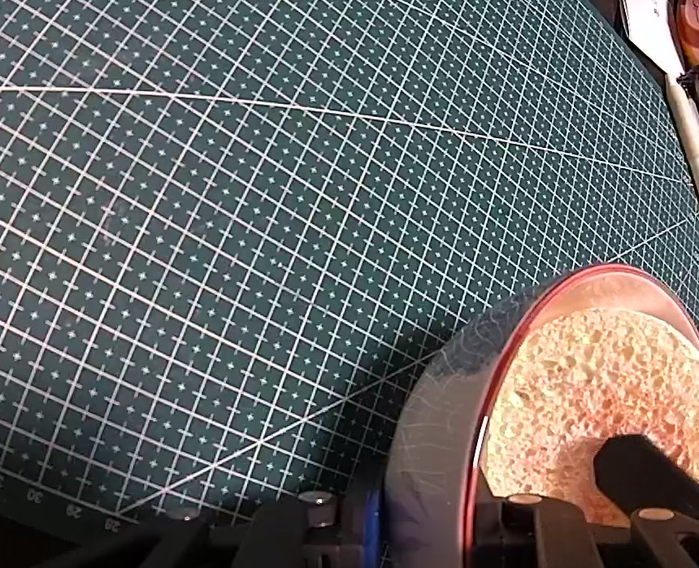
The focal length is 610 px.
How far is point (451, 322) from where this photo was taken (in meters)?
0.185

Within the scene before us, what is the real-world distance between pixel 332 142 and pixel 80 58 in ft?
0.242

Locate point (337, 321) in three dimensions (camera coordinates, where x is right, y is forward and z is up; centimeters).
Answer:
(-0.3, 16.2, -1.0)

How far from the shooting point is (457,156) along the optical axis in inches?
7.73

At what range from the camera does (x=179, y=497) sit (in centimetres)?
13.1

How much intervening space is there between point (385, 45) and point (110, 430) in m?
0.140

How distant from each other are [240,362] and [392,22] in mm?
121

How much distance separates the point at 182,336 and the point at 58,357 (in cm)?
3.0

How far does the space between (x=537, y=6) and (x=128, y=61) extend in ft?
0.603

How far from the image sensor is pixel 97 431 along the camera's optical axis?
0.404 ft

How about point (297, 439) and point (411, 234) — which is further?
point (411, 234)

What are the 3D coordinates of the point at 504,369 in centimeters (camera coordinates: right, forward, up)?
(2.7, 10.4, -1.5)

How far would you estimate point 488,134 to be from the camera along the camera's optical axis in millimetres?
206

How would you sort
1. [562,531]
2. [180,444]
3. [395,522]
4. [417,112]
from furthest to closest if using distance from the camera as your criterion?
[417,112] → [180,444] → [395,522] → [562,531]

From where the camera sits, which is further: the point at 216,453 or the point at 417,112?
the point at 417,112

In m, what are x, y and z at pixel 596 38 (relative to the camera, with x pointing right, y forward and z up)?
(0.119, 0.265, 0.125)

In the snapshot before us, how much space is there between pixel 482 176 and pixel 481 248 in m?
0.026

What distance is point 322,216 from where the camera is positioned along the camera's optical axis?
0.164 m

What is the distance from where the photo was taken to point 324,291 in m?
0.161

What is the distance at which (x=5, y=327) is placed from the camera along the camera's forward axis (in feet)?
0.376

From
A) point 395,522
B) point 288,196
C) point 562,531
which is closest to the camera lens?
point 562,531

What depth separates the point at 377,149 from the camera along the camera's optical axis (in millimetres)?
178

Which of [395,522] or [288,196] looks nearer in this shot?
[395,522]
